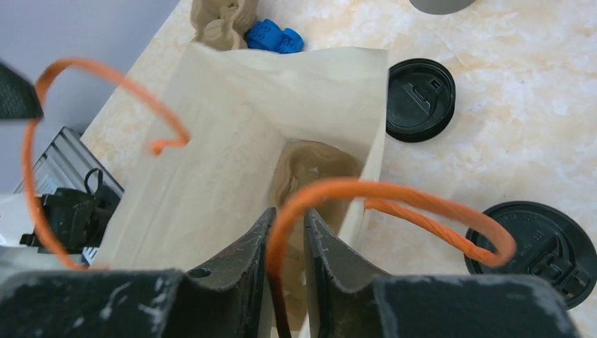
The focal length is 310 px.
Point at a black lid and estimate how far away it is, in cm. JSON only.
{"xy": [422, 87], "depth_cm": 36.3}
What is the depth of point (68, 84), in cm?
62.0
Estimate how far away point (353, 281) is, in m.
0.07
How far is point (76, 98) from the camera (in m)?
0.65
